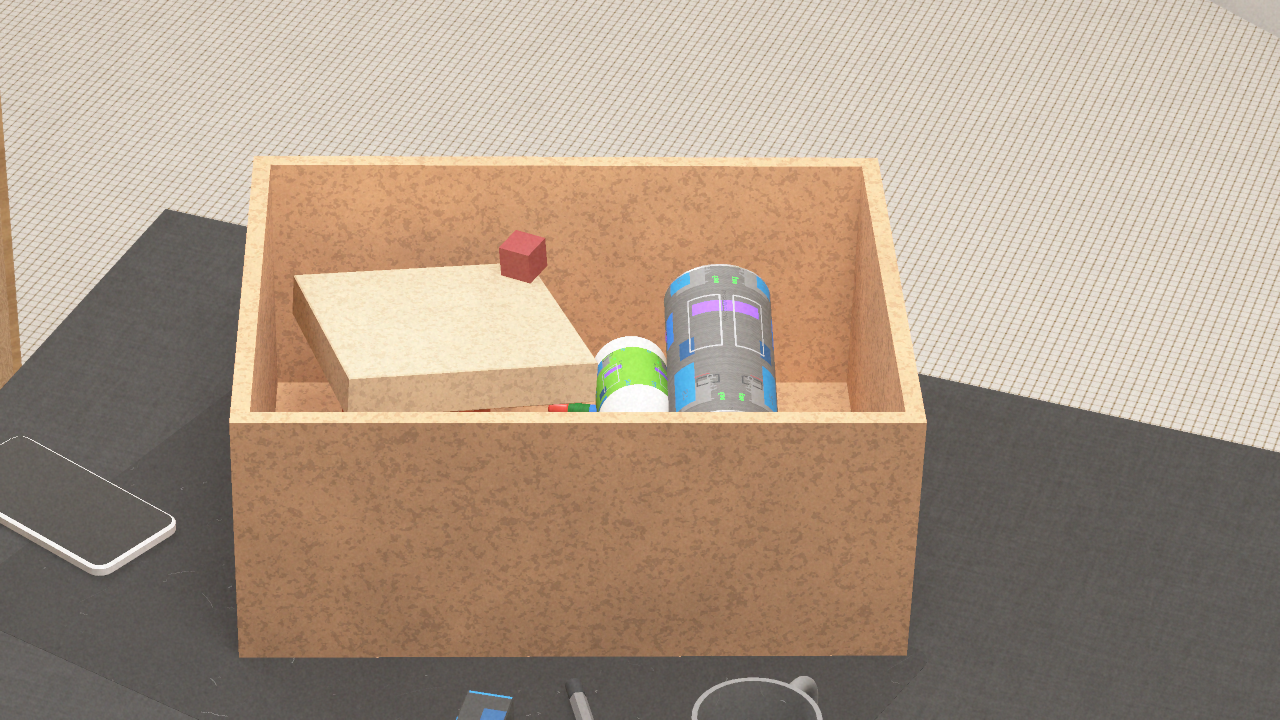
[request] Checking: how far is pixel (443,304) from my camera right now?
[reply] Pixel (443,304) lies at roughly 229 cm from the camera.
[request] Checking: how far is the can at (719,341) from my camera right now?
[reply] The can at (719,341) lies at roughly 221 cm from the camera.
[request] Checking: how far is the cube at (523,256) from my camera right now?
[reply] The cube at (523,256) lies at roughly 232 cm from the camera.
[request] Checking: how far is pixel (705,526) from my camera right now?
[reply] Pixel (705,526) lies at roughly 215 cm from the camera.
